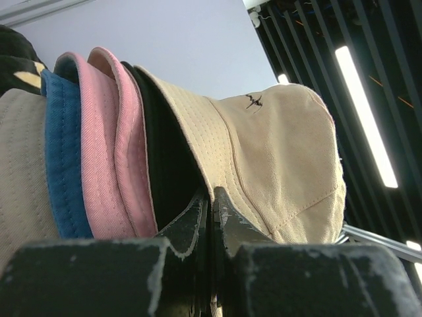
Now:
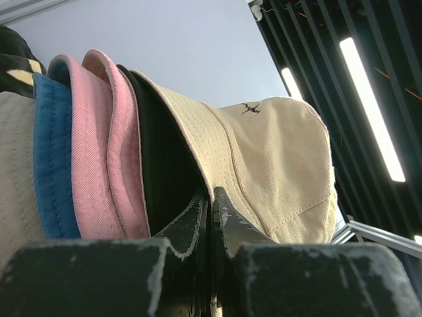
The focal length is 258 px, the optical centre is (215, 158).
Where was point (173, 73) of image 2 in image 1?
[174, 78]
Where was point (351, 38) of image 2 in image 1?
[346, 47]
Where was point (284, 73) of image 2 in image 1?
[281, 79]
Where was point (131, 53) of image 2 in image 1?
[134, 58]
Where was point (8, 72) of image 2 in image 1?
[15, 74]
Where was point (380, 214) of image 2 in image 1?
[373, 219]
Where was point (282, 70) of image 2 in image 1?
[279, 76]
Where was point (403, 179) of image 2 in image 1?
[396, 185]
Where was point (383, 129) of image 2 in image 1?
[377, 135]
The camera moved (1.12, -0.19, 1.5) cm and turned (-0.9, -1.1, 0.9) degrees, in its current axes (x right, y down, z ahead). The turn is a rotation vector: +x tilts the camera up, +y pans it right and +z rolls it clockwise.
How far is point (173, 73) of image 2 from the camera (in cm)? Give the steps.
Match in image 1: (174, 78)
Lens distortion: small
Corrected for the turn = (174, 78) rotated by (0.9, 1.1, -0.9) degrees = (178, 74)
Shift in x = 178 - 173 = 5 px, too small to triangulate
Estimated depth: about 73.5 cm
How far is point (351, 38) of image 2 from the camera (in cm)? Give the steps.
Match in image 1: (346, 47)
Lens distortion: small
Corrected for the turn = (346, 47) rotated by (0.9, 1.1, -0.9) degrees = (351, 39)
Shift in y = 39 - 38 = 1 px, too small to triangulate
Estimated depth: about 178.0 cm
